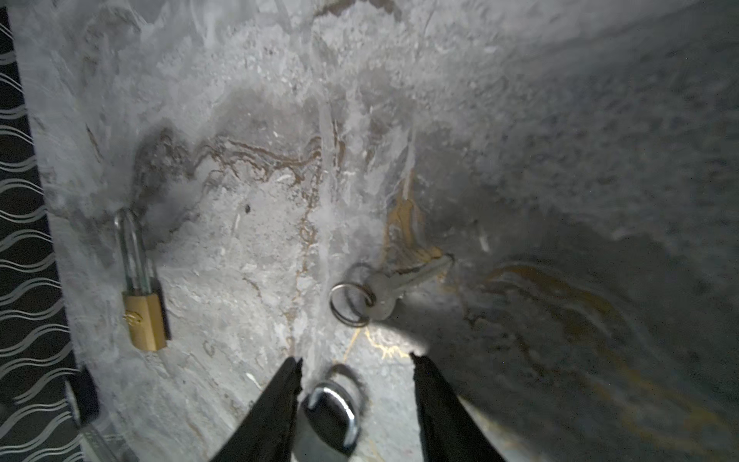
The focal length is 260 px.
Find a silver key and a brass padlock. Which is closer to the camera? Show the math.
Silver key: pixel (388, 287), depth: about 10.3 cm
Brass padlock: pixel (142, 303), depth: about 21.3 cm
Depths: 10.3 < 21.3
Closer: silver key
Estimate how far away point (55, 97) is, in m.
0.318
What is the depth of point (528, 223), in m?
0.076
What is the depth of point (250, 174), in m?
0.140
